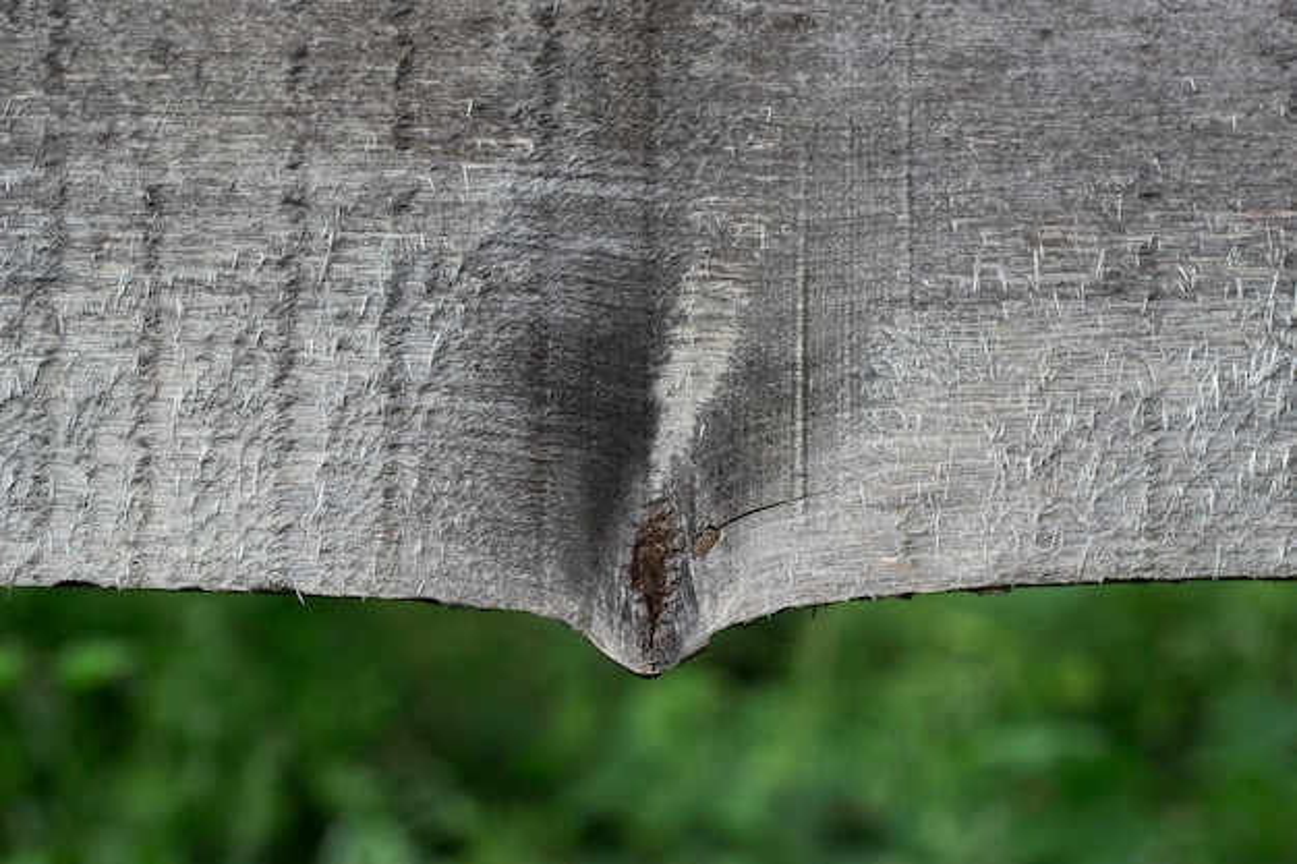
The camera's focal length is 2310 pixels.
The overall length of the dark knot in wood near (653, 566) works out to 2.6 cm.
The width of the dark knot in wood near (653, 566) is 0.7 cm.
The depth of the dark knot in wood near (653, 566) is 42.6 cm.
